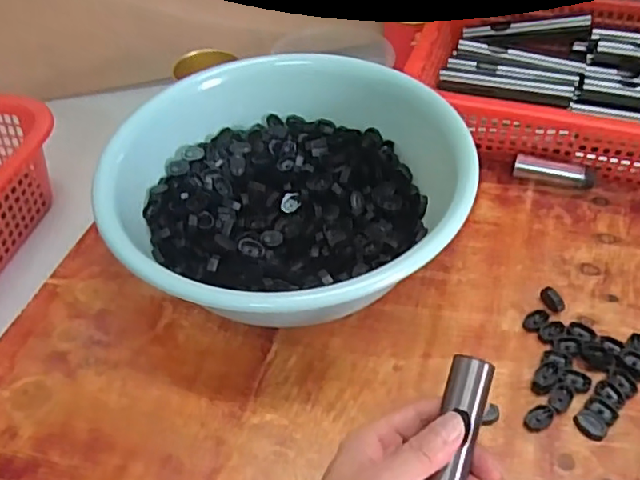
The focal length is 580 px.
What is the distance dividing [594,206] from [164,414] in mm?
425

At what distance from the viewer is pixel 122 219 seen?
45.6 centimetres

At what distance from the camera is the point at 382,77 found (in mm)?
528

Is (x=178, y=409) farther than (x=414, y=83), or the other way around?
(x=414, y=83)

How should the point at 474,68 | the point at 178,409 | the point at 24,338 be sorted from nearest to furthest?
the point at 178,409, the point at 24,338, the point at 474,68

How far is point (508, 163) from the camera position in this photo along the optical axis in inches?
23.15

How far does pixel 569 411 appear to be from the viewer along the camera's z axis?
1.364 feet

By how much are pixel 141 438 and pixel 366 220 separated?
0.838 feet

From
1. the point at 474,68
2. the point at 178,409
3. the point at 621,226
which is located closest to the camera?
the point at 178,409

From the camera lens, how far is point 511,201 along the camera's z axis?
563 mm

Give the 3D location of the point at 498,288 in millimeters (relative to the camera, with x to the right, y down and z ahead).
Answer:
(150, 41, 494)

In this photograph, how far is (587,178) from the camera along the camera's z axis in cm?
55.4

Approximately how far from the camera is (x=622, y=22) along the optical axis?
26.14 inches

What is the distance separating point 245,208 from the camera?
0.530 m

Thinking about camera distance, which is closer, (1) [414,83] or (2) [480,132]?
(1) [414,83]

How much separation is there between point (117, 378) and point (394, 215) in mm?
270

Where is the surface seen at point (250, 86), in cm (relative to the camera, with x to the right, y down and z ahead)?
(-7.0, -15.2, 57.6)

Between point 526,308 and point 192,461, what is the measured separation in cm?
28.5

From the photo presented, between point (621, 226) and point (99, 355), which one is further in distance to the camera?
point (621, 226)

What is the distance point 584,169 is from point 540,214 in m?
0.065

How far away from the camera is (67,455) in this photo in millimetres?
414

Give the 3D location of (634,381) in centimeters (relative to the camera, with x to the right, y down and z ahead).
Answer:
(22.8, 10.2, 42.5)
